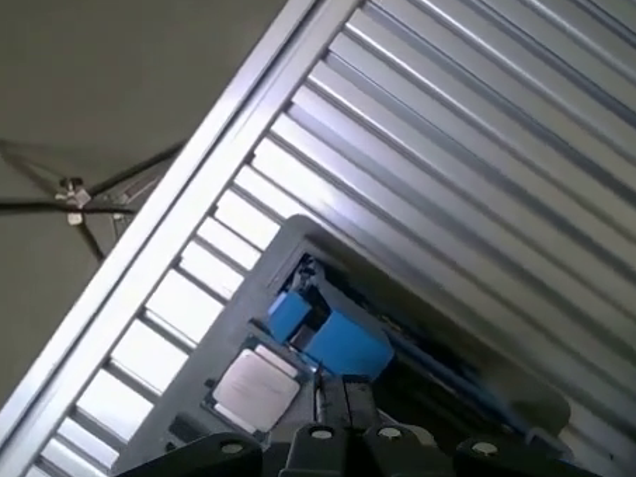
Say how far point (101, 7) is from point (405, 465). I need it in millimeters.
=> 1155 mm.
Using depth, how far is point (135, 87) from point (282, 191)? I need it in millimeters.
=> 829 mm.
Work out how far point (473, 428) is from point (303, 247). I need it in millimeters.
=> 166 mm.
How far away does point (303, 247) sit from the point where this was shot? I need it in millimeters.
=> 337 mm.
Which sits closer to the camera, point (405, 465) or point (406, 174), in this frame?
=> Point (405, 465).
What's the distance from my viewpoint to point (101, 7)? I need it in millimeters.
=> 1047 mm.
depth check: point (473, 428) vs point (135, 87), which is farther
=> Point (135, 87).
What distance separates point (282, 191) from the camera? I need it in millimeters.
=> 346 mm.
